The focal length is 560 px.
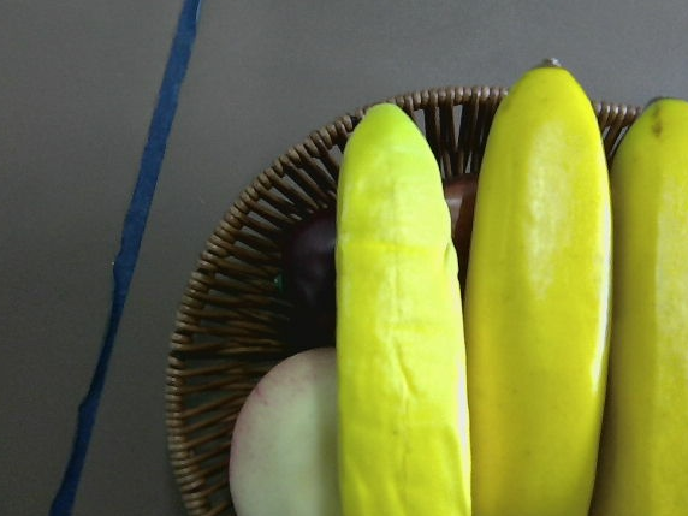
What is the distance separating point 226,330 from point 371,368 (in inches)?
3.98

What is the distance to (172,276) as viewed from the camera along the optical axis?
258mm

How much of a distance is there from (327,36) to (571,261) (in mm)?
165

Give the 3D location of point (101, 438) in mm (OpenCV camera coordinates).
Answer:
(-111, 83, 260)

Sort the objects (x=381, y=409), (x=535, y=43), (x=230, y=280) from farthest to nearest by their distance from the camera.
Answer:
1. (x=535, y=43)
2. (x=230, y=280)
3. (x=381, y=409)

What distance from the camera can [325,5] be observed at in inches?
10.05

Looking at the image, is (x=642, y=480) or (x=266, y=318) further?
(x=266, y=318)

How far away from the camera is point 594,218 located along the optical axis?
148 mm

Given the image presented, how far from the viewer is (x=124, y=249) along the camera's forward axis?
0.852 feet

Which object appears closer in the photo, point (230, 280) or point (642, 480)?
point (642, 480)

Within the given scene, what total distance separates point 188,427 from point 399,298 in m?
0.12

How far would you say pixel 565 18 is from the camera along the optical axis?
249 mm

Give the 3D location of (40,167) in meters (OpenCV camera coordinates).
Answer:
(-0.142, -0.042, 0.263)

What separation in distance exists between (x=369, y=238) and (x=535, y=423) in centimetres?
6.4

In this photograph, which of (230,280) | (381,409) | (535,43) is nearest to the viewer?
(381,409)

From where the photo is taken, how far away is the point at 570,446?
0.468ft

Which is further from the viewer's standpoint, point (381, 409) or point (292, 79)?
point (292, 79)

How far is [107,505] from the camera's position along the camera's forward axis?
259 millimetres

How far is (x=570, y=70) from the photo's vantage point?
249 mm

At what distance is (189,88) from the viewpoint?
0.26m

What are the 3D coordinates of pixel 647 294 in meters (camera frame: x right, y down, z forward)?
(0.080, 0.010, 0.145)

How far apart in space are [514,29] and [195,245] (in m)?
0.18

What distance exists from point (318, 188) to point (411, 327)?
98mm
